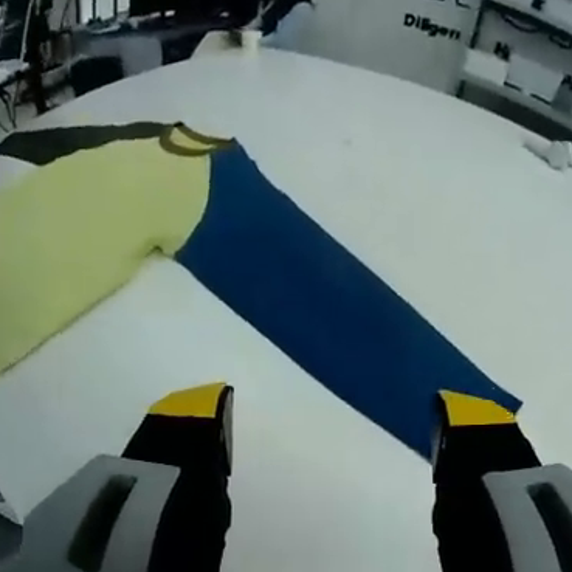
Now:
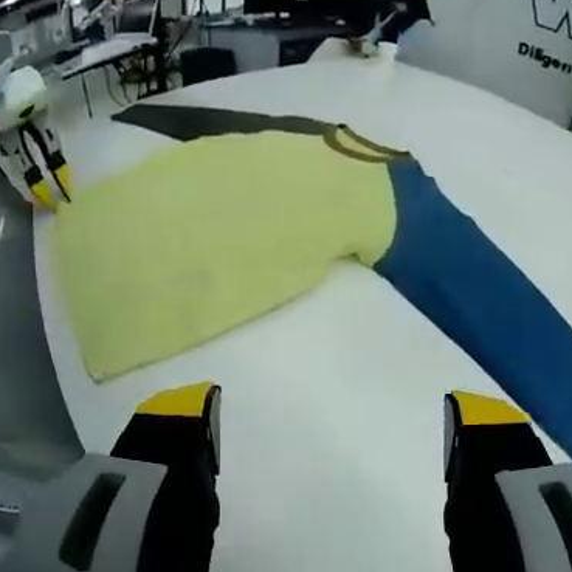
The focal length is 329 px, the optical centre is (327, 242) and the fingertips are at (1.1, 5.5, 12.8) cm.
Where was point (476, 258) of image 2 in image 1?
[285, 233]
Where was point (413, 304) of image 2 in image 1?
[208, 288]
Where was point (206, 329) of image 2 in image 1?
[48, 333]
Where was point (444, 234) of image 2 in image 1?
[253, 215]
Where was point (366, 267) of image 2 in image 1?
[169, 258]
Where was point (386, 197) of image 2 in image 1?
[202, 187]
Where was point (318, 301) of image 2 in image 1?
[129, 295]
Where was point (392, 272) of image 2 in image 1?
[191, 259]
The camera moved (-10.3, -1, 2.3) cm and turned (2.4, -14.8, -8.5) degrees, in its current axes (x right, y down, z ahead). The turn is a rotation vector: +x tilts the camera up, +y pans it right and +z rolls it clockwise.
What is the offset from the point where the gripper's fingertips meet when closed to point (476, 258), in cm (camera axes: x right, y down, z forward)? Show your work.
Match in image 1: (285, 233)
Lens distortion: too large to triangulate
Depth ≈ 29.6 cm
Right of the camera ≈ 14.5 cm
Down from the camera ≈ 1.6 cm
From the fingertips = (right, down, depth) - fingertips = (14.5, 1.6, 29.6) - (1.1, 5.5, 12.8) = (13.4, -3.9, 16.8) cm
Between the fingers? no
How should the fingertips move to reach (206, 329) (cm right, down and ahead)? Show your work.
Match in image 1: (48, 333)
Lens distortion: too large to triangulate
Depth ≈ 22.0 cm
Right of the camera ≈ -8.7 cm
Down from the camera ≈ 6.3 cm
From the fingertips = (right, down, depth) - fingertips = (-8.7, 6.3, 22.0) - (1.1, 5.5, 12.8) = (-9.8, 0.8, 9.2) cm
Between the fingers? no
